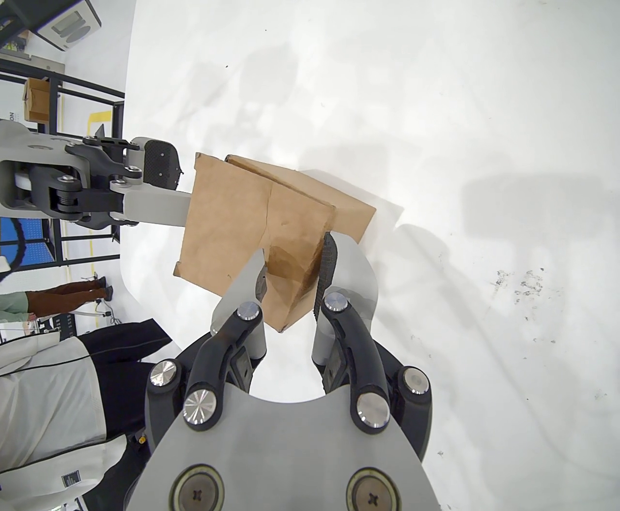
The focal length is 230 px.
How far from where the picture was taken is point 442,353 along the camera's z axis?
155 millimetres

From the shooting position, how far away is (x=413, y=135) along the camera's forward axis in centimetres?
15.0

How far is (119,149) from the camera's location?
0.582 ft

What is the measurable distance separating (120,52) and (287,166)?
2.666m

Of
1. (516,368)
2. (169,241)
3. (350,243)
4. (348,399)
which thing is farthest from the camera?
(169,241)

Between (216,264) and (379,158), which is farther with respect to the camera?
(379,158)

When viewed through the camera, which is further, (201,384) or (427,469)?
(427,469)

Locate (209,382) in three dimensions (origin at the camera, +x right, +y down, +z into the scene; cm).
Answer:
(-2.3, 3.5, 6.2)

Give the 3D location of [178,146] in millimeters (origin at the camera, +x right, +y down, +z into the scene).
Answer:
(-161, -143, 315)

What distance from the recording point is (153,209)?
134 millimetres

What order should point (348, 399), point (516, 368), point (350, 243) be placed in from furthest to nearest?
point (516, 368)
point (350, 243)
point (348, 399)

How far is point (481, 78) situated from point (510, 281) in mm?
123

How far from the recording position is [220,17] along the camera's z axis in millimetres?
241

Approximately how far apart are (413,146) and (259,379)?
0.282m

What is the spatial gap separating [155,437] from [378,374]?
6.1 centimetres

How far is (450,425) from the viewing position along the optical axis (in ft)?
0.511

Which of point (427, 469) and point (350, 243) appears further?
point (427, 469)

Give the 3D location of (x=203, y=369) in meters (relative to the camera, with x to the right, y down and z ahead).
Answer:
(-0.026, 0.034, 0.065)

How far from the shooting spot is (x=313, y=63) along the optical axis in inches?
7.30

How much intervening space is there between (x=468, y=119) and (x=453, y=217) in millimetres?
60

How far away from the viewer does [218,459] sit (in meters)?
0.048

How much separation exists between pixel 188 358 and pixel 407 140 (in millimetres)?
177

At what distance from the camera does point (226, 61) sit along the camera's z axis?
0.243 m
